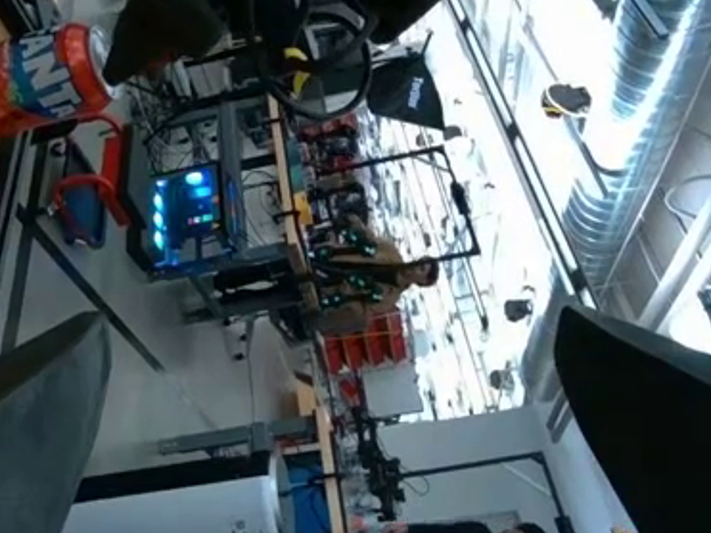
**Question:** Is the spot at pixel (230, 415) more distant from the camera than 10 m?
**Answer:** no

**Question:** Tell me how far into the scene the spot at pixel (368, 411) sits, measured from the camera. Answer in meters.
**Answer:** roughly 3.29 m

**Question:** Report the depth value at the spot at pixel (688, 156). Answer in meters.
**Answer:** roughly 3.78 m

